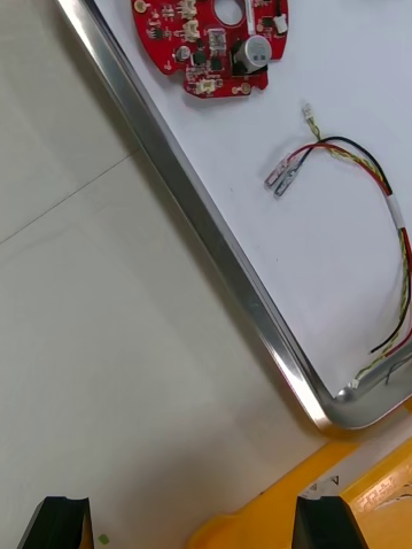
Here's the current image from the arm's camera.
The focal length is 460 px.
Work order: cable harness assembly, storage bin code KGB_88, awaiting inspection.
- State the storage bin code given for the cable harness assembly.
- KGB_88
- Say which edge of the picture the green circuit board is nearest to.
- The circuit board is red, not green, and it is nearest the top edge.
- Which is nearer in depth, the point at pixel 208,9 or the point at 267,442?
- the point at pixel 208,9
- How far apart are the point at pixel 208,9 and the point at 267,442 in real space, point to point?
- approximately 26.8 centimeters
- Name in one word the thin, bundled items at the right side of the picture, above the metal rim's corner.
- Wires
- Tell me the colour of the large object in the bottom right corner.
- It is yellow-orange.
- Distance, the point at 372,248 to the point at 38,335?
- approximately 21.8 centimeters
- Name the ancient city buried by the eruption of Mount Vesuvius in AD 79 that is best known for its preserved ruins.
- Pompeii
